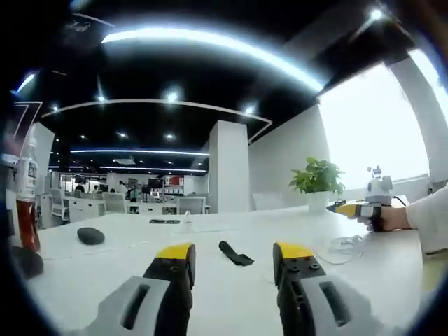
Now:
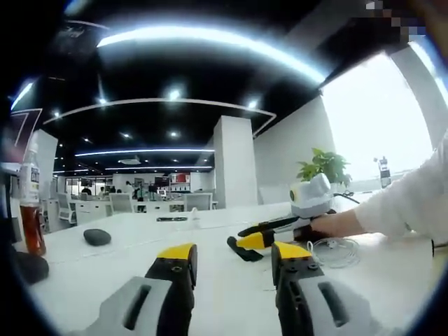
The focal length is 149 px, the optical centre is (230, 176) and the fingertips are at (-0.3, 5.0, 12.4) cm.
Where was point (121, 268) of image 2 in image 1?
[115, 268]
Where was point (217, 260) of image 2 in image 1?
[210, 263]
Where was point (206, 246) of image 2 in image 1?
[200, 249]
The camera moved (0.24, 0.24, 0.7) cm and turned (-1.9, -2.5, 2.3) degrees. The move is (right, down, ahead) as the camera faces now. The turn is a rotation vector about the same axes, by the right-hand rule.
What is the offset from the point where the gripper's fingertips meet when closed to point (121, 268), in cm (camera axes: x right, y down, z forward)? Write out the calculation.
In image 1: (115, 268)
Lens distortion: too large to triangulate
Estimated depth ≈ 15.2 cm
Right of the camera ≈ -17.4 cm
Down from the camera ≈ 14.7 cm
Offset = (right, down, depth) − fingertips = (-17.4, 14.7, 15.2) − (-0.3, 5.0, 12.4) = (-17.1, 9.7, 2.8) cm
Between the fingers? no
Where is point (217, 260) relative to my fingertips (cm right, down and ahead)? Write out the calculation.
In image 1: (210, 263)
Lens distortion: too large to triangulate
Estimated depth ≈ 22.6 cm
Right of the camera ≈ -2.3 cm
Down from the camera ≈ 14.4 cm
Offset = (right, down, depth) − fingertips = (-2.3, 14.4, 22.6) − (-0.3, 5.0, 12.4) = (-2.0, 9.4, 10.2) cm
Between the fingers? no
